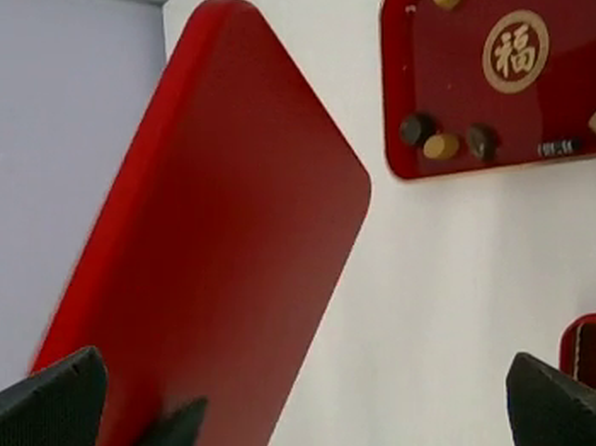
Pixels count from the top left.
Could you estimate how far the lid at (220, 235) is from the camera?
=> ~0.264 m.
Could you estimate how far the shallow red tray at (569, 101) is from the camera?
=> ~0.442 m.
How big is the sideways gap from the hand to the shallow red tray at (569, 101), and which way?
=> Right by 0.170 m.
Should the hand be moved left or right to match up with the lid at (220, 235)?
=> Left.
